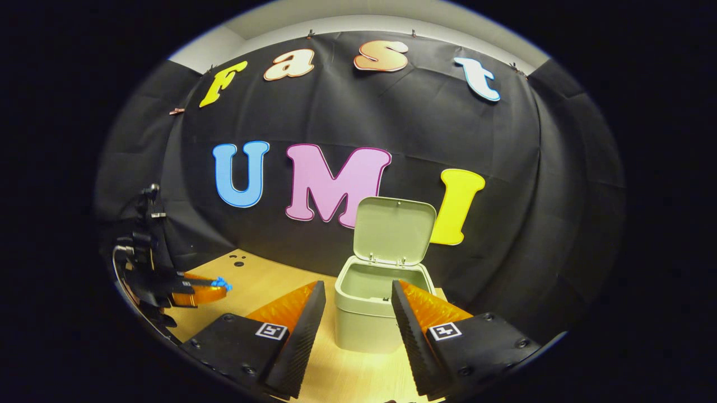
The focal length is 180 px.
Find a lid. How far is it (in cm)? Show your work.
Location: (394, 220)
Edge pixels: (355, 226), (431, 235)
Apparent span = √((431 − 355)² + (235 − 226)²) = 77 px
True span ≈ 18.6 cm
Depth = focal length × true span ÷ apparent span = 180 × 18.6 ÷ 77 = 43.5 cm
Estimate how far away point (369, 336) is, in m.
0.290
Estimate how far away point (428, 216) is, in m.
0.390
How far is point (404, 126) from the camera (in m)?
0.477
